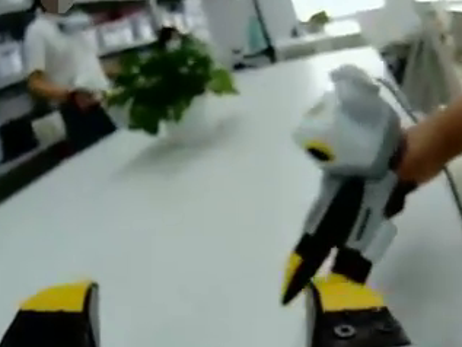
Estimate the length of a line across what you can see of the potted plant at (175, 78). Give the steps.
Actual size ≈ 29.9 cm
Edge pixels: (128, 123), (207, 49)
Size in pixels = √((207 - 128)² + (123 - 49)²) = 108 px
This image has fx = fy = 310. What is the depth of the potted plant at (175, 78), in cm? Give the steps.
Distance from the camera = focal length · actual size / size in pixels = 310 · 29.9 / 108 = 85.8 cm
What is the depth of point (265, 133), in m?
0.782
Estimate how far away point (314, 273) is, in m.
0.246
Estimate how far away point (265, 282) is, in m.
0.325
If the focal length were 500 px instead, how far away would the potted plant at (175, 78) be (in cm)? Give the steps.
Distance from the camera = focal length · actual size / size in pixels = 500 · 29.9 / 108 = 138.4 cm
